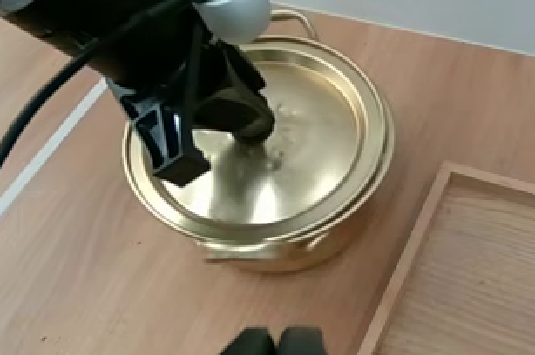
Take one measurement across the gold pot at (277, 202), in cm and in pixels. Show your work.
Physical size ≈ 16.2 cm
Opposite edges: (181, 231), (370, 80)
Size in the image = √((370 - 181)² + (231 - 80)²) = 242 px
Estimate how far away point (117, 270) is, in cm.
47.8
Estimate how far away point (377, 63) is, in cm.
58.2
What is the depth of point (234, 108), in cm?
38.2
